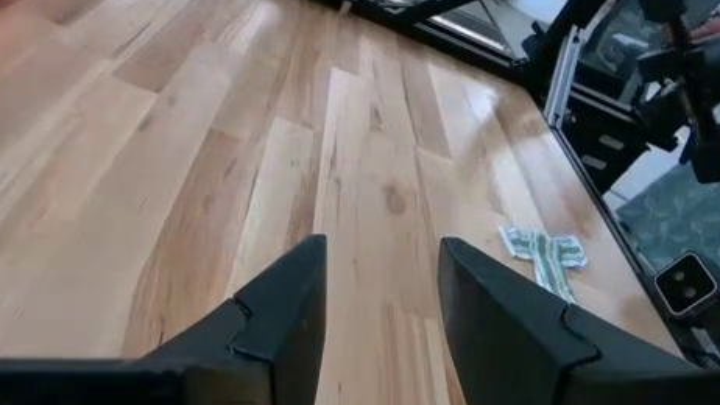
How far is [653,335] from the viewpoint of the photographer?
0.416 metres

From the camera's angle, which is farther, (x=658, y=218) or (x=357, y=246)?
(x=658, y=218)

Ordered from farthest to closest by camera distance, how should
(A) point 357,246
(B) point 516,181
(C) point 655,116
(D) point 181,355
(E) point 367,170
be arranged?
(C) point 655,116 > (B) point 516,181 > (E) point 367,170 > (A) point 357,246 > (D) point 181,355

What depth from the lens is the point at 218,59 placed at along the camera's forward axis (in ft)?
1.480

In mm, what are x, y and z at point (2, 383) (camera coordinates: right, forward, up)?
(-25, 34, -12)

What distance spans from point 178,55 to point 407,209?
0.238 metres

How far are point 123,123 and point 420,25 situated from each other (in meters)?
0.513

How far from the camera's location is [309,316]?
0.265 ft

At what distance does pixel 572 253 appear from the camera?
45.8cm

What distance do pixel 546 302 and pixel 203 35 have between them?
18.52 inches

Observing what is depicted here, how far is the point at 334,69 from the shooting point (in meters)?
0.541

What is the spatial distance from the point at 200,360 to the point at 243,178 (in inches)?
11.69

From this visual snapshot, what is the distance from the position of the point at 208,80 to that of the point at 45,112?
139 millimetres

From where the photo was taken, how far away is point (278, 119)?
421 mm

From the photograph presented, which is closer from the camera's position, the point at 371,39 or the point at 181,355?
the point at 181,355

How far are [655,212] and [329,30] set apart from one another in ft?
8.190

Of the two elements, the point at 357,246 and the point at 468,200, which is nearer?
the point at 357,246

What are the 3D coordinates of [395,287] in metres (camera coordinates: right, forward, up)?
(0.022, 0.331, -0.055)

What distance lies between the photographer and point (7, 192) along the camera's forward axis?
255mm

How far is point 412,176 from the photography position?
443 millimetres

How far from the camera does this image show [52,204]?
26.2 centimetres

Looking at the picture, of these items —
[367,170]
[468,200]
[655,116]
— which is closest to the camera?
[367,170]

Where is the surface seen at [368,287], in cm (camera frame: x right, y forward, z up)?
(0.5, 32.0, -5.3)
